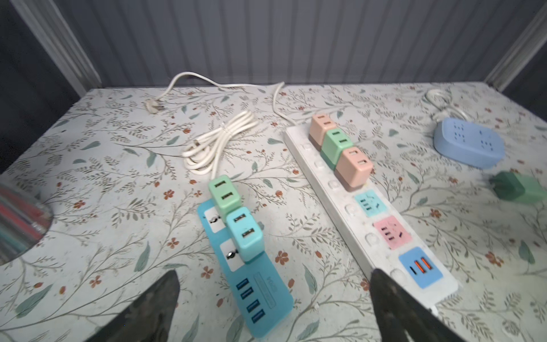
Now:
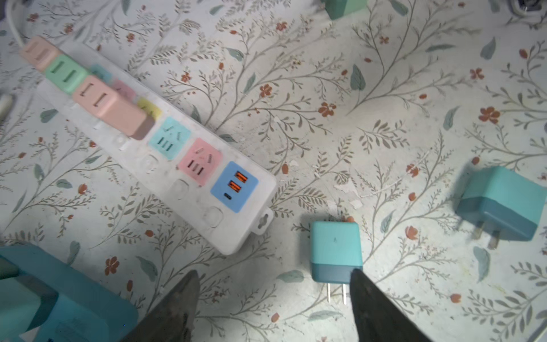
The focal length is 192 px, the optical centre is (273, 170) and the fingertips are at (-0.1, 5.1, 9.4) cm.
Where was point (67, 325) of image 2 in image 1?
[263, 278]
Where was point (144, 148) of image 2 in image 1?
[349, 198]
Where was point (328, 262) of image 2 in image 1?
out of view
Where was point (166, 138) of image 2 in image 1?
[367, 202]
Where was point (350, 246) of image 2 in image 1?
out of view
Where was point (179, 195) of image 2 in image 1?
[372, 244]
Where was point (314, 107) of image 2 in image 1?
[480, 250]
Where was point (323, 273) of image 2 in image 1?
out of view
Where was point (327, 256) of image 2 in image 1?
out of view
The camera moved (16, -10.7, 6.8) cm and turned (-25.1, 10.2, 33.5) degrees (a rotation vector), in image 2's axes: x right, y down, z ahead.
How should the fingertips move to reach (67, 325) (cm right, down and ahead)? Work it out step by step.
In image 1: (263, 278)
Lens distortion: small
With the camera's turn undone = (263, 278) rotated by (25.1, -10.2, -33.5) degrees = (265, 187)
Disparity in x = 265 - 67 = 198 px
Pixels from centre = 265 - 273 = -8 px
Depth = (focal length * move right - pixels from centre * move ahead) / disparity = (192 * 16 - (-8) * 6.8) / 198 = (3072 - (-54.4)) / 198 = 3126.4 / 198 = 15.8 cm
Right of the camera ~ -17.0 cm
Down from the camera ~ 11.9 cm
From the fingertips = (right, down, depth) - fingertips = (-17.0, 11.9, 15.8) - (-0.1, 5.1, 9.4) = (-16.9, 6.8, 6.4) cm
If I closed now, would that point be between the fingertips? no
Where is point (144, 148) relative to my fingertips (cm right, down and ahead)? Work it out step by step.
In image 1: (349, 198)
Lens distortion: small
With the camera's turn undone = (349, 198) rotated by (25.1, -10.2, -33.5) degrees = (295, 78)
Disparity in x = 295 - 144 = 151 px
Pixels from centre = 295 - 273 = 22 px
Depth = (focal length * move right - pixels from centre * move ahead) / disparity = (192 * 16 - 22 * 6.8) / 151 = (3072 - 149.6) / 151 = 2922.4 / 151 = 19.4 cm
Right of the camera ~ -13.2 cm
Down from the camera ~ -2.1 cm
From the fingertips = (right, down, depth) - fingertips = (-13.2, -2.1, 19.4) - (-0.1, 5.1, 9.4) = (-13.1, -7.2, 10.0) cm
If I closed now, would that point be between the fingertips? no
